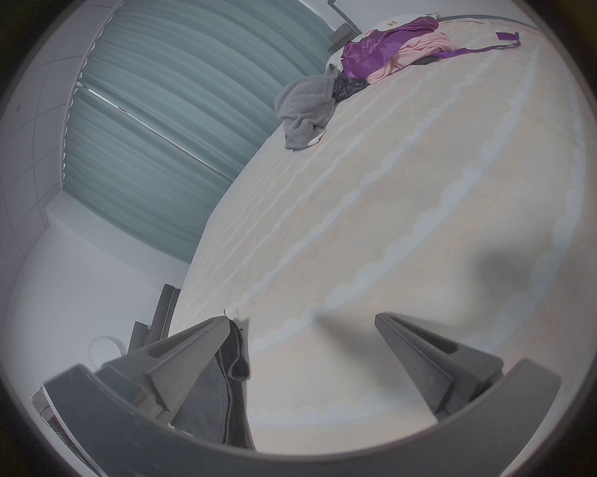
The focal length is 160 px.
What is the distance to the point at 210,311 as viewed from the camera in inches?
11.90

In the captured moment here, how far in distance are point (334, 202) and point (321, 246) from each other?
0.052m

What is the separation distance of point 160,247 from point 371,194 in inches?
108.86

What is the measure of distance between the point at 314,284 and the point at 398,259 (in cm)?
7.5

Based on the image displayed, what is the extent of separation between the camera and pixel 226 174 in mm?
1476

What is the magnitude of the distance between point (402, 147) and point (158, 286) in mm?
2785

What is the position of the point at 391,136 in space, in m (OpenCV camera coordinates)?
(0.107, -0.117, 0.149)

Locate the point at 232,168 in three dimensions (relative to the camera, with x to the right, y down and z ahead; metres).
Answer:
(-0.645, -0.692, 1.450)

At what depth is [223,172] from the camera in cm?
146.0

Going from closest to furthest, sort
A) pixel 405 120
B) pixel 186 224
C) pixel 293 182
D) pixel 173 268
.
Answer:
pixel 405 120 → pixel 293 182 → pixel 186 224 → pixel 173 268

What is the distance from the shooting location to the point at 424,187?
0.101 metres

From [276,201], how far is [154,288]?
2.656 metres

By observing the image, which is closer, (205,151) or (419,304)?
(419,304)

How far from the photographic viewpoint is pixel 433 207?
0.298ft

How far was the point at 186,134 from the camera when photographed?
1.127 meters

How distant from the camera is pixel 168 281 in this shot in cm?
186.1

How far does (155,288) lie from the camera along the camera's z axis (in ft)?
5.920

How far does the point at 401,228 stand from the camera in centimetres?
10.5

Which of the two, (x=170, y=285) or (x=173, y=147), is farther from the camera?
(x=170, y=285)

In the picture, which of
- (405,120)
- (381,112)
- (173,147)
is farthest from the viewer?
(173,147)

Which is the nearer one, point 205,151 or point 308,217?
point 308,217

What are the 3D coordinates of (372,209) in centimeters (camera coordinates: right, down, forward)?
(6.4, -2.5, 13.1)

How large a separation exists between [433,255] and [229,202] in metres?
0.831
